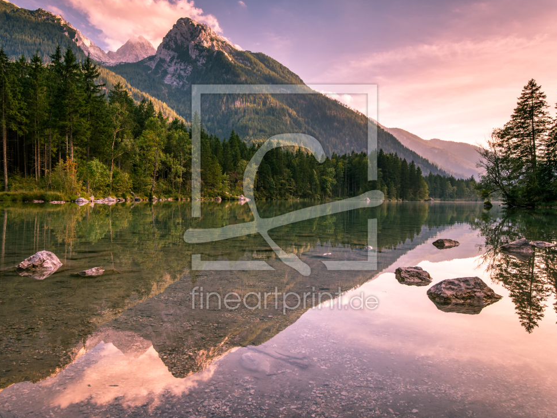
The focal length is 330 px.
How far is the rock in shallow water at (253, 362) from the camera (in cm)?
384.8
